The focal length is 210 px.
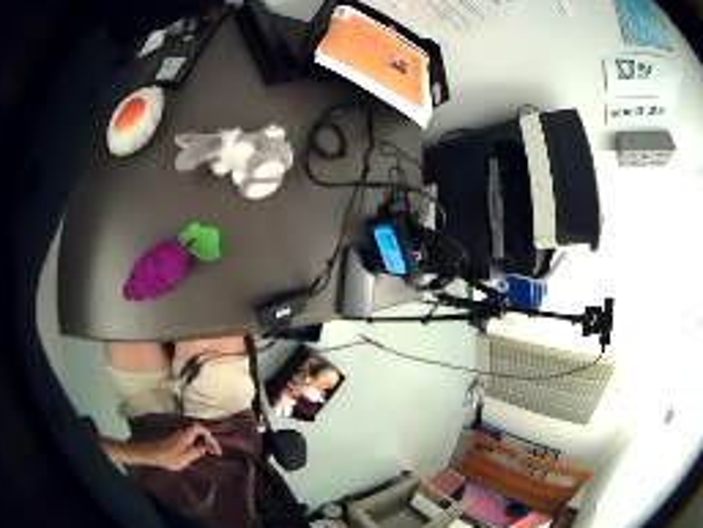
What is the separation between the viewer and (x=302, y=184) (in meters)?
0.37

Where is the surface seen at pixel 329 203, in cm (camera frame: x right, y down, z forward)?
(-4.5, -11.9, 40.1)

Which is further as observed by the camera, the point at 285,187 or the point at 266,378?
the point at 266,378

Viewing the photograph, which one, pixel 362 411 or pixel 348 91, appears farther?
pixel 362 411

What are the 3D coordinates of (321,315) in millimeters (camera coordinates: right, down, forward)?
(-62, 106, 417)

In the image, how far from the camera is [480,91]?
0.49 metres

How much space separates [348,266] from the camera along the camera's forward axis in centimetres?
42.7

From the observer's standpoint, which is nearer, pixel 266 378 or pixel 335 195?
pixel 335 195

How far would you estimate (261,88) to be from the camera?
12.14 inches

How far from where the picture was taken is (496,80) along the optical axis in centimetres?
41.5

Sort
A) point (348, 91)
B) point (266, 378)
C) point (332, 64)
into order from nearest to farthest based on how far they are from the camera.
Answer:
point (332, 64), point (348, 91), point (266, 378)

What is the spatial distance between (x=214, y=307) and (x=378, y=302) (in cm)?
34.5

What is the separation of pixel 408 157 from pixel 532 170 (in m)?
0.43

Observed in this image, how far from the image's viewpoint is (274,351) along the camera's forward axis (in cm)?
111.3

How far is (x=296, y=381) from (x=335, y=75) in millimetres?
1230

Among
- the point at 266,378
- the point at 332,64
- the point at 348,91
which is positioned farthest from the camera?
the point at 266,378

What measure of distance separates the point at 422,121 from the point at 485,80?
1.379 feet

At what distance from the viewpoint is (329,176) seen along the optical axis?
0.40 meters

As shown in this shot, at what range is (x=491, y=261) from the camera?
66.8cm

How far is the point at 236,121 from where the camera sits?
29.9 centimetres

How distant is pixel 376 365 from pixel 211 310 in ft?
4.78

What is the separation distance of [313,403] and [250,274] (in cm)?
107.9

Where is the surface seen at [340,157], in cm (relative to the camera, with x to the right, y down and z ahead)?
(-2.8, -22.2, 40.0)
